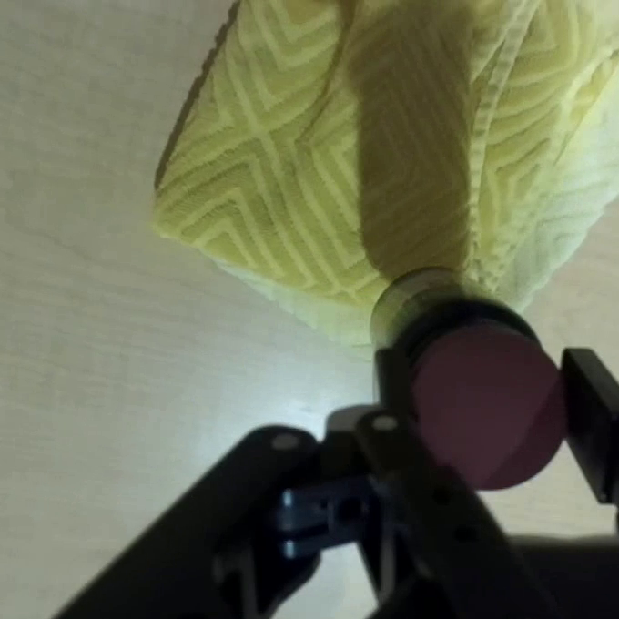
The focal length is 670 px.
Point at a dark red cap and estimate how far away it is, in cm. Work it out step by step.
Position in the image: (491, 410)
Edges: (438, 337), (540, 469)
Span in the image = sqrt((540 - 438)**2 + (469 - 337)**2) = 167 px
Actual span ~ 4.1 cm
Depth = focal length * actual span / span in the image = 670 * 4.1 / 167 = 16.4 cm
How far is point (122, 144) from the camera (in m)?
0.314
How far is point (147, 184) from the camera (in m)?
0.321
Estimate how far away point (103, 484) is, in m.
0.367
